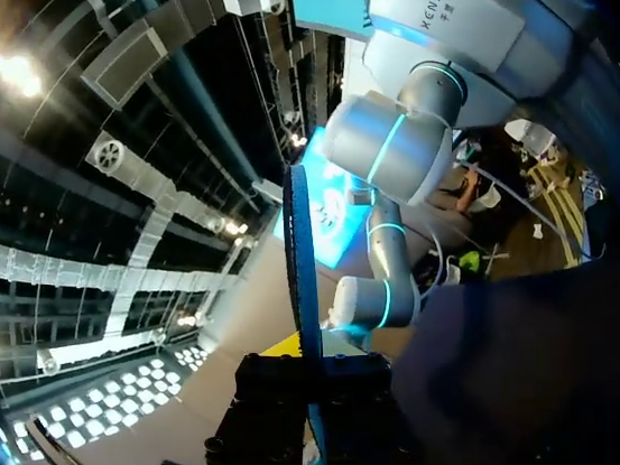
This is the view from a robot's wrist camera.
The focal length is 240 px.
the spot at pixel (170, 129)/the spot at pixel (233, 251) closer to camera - the spot at pixel (170, 129)
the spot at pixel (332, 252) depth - 6.6 feet
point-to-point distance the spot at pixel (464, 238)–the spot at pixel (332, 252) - 4.3 feet
